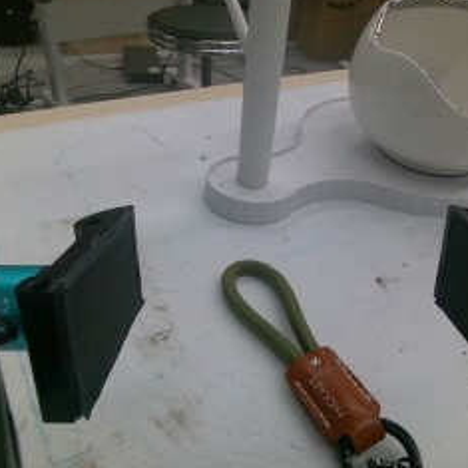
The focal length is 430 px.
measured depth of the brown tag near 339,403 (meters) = 0.161
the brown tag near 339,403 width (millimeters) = 23
